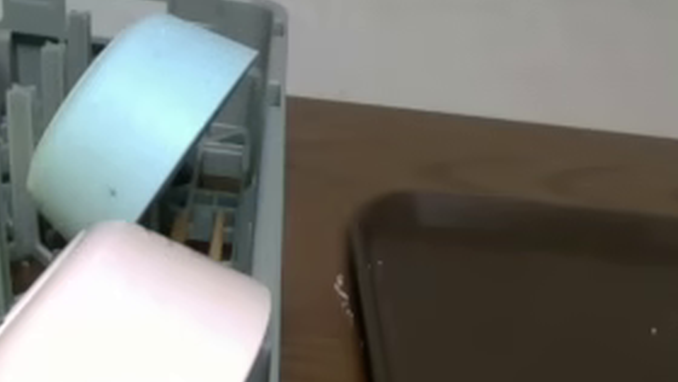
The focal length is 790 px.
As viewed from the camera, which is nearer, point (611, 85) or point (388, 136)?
point (388, 136)

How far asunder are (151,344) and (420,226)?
30.7 centimetres

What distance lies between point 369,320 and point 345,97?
0.281 metres

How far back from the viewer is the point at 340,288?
1.336 ft

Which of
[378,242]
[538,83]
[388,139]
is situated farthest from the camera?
[538,83]

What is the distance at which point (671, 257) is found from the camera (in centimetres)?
48.0

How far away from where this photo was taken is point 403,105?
0.632 m

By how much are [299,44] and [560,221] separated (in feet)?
0.785

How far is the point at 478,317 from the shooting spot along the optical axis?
1.302 ft

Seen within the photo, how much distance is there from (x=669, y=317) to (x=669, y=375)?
0.051m

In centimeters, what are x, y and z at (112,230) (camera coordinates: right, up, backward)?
(-5.8, -1.0, -20.3)

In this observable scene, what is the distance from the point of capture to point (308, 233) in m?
0.449

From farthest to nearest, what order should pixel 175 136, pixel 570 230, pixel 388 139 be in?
1. pixel 388 139
2. pixel 570 230
3. pixel 175 136

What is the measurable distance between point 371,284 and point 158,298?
0.768 ft

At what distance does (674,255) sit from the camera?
19.03 inches

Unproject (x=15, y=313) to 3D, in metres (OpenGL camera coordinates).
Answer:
(-0.072, -0.028, -0.176)

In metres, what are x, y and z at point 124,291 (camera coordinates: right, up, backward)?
(-0.049, -0.023, -0.183)

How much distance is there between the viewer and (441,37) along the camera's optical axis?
0.606 meters

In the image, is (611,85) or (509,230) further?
(611,85)

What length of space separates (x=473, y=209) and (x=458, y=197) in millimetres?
12

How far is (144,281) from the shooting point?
0.187 m

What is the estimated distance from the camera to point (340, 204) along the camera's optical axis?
19.02 inches
